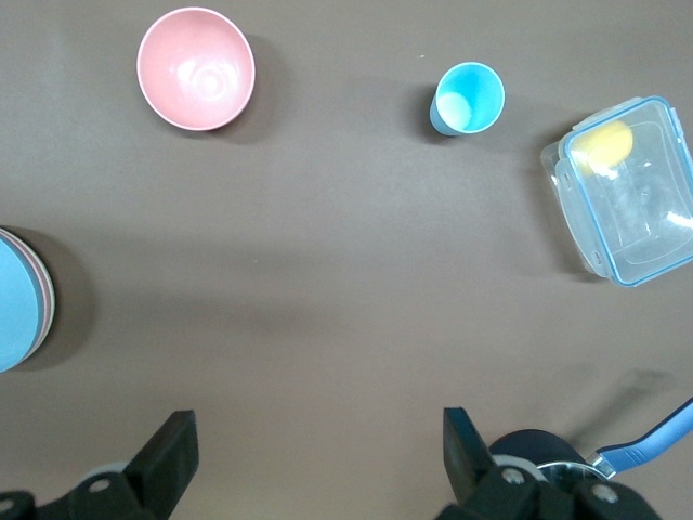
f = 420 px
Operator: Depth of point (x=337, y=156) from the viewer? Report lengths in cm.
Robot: Approx. 54.2 cm
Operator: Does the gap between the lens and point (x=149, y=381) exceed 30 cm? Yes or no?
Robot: Yes
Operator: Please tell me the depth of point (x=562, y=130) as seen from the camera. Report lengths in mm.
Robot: Approx. 543 mm
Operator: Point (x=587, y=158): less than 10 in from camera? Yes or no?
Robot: No
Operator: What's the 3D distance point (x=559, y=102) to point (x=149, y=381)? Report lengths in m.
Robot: Approx. 0.664 m
